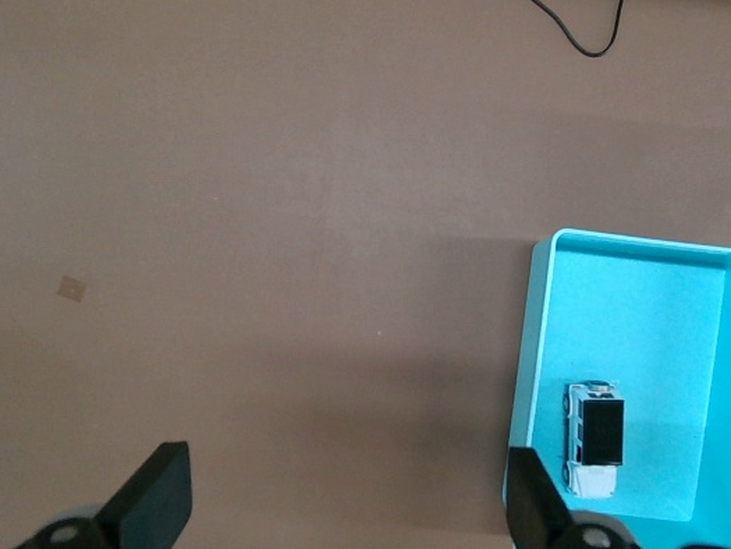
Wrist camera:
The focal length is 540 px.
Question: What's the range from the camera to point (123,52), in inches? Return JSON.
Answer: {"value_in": 24.2}

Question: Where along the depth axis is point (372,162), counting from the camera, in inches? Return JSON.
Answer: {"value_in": 23.8}

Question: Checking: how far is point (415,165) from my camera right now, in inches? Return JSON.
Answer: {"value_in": 23.7}

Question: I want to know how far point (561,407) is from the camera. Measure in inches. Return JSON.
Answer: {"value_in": 23.8}

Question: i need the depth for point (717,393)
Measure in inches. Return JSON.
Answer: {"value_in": 22.9}

